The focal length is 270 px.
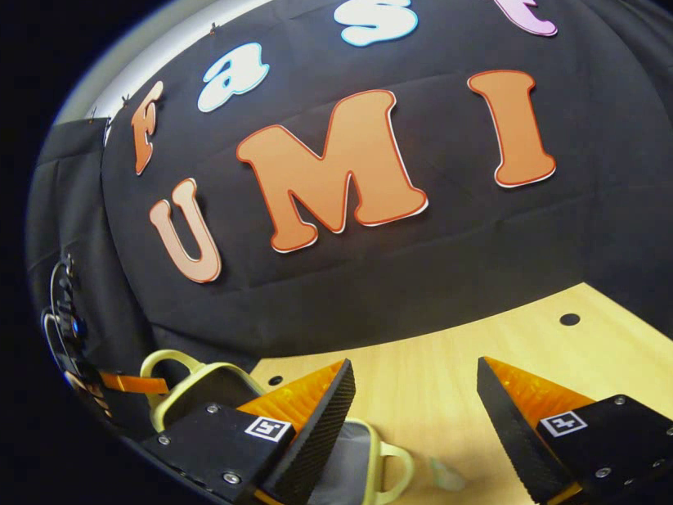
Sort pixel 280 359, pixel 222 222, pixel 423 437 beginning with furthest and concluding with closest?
pixel 280 359 → pixel 222 222 → pixel 423 437

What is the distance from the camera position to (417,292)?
1.946 ft

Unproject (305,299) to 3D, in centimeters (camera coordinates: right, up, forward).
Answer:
(-8.3, -13.5, 65.8)

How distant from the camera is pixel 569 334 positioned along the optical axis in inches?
14.86

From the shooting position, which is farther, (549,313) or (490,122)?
(549,313)

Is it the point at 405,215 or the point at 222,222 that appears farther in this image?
the point at 222,222

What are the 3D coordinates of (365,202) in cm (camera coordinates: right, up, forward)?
(5.6, 11.5, 52.2)

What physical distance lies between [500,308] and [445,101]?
587 mm

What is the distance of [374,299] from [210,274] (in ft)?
1.521

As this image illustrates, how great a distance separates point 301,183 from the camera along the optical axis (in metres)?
0.530

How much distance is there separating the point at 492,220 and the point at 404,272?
9.46 inches

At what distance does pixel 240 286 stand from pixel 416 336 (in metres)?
0.505

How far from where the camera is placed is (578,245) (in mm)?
452

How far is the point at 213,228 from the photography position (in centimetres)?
62.5

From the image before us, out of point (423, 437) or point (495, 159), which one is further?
point (495, 159)

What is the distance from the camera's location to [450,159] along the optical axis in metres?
0.452

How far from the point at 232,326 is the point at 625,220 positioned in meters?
1.241

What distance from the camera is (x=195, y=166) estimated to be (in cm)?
57.1

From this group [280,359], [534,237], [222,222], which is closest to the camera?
[534,237]

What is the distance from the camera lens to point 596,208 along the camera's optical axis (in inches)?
15.75

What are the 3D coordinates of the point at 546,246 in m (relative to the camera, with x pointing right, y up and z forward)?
(0.495, 0.014, 0.477)

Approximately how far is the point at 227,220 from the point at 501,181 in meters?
0.636

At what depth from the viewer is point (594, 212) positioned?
0.407 meters
